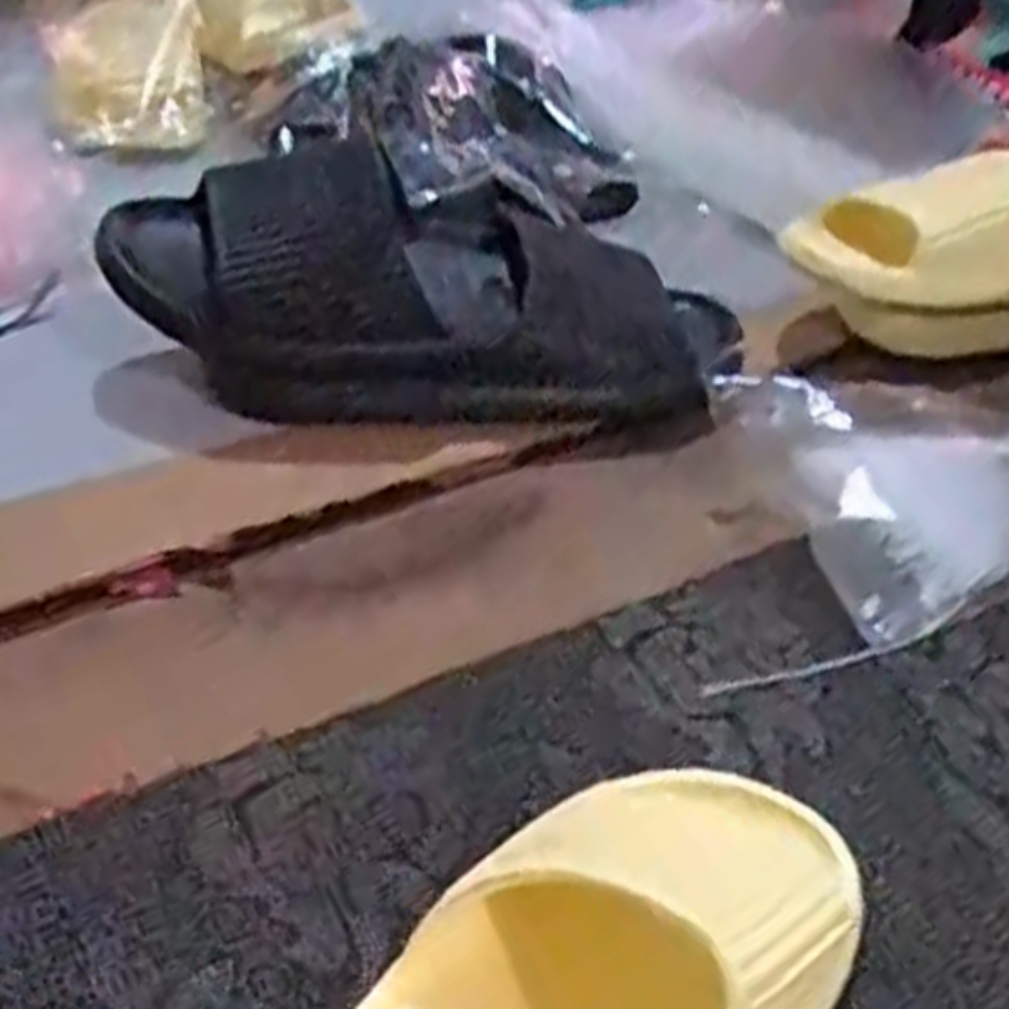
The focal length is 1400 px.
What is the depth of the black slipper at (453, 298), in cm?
66.9
